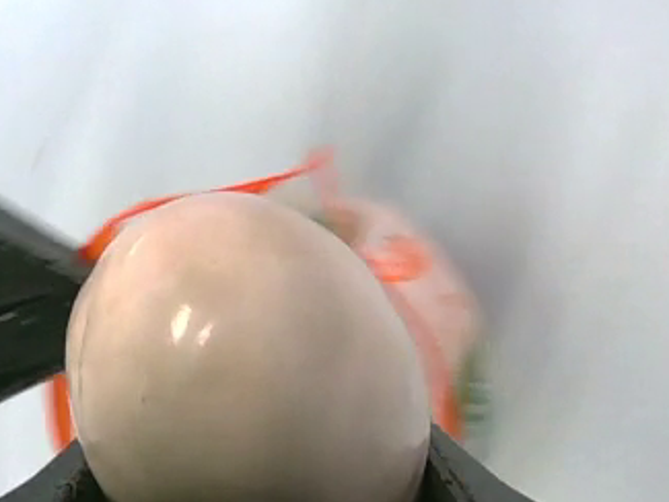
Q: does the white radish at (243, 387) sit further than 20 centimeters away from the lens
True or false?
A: false
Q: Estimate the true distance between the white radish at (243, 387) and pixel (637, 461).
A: 36.1 centimeters
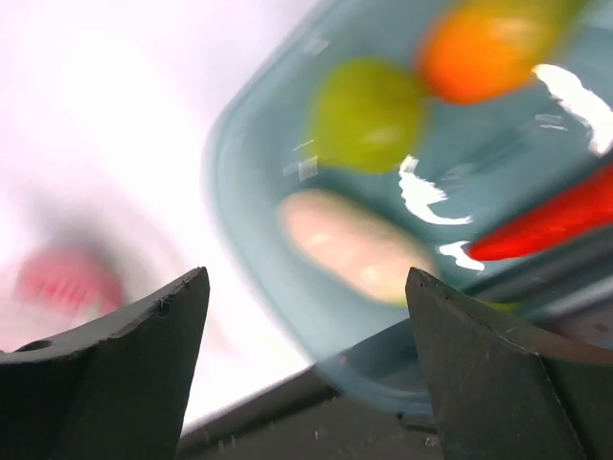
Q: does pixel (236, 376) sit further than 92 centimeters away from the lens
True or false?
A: false
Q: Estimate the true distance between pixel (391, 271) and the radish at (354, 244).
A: 3.4 centimeters
